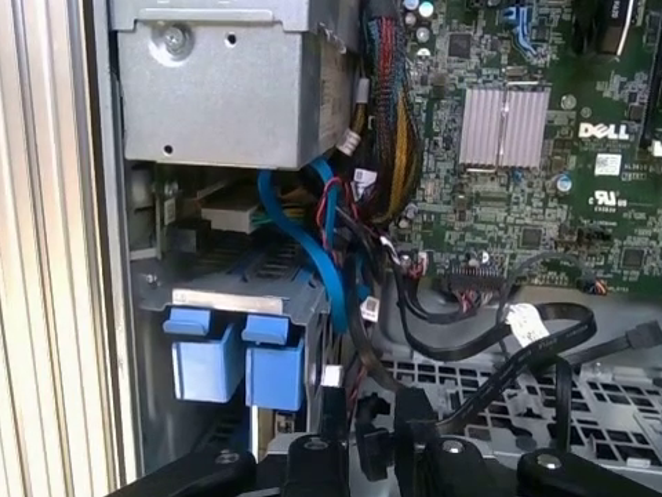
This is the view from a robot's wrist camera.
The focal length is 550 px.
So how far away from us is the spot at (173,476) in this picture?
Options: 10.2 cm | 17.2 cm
10.2 cm
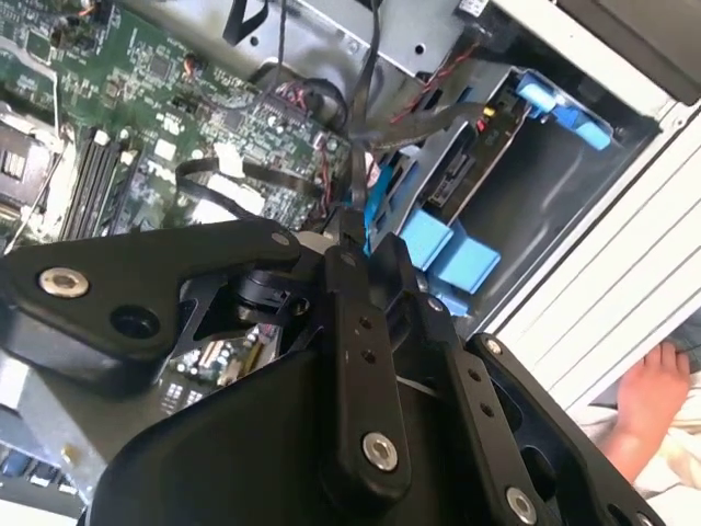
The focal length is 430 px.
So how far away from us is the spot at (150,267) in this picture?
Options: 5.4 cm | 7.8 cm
7.8 cm
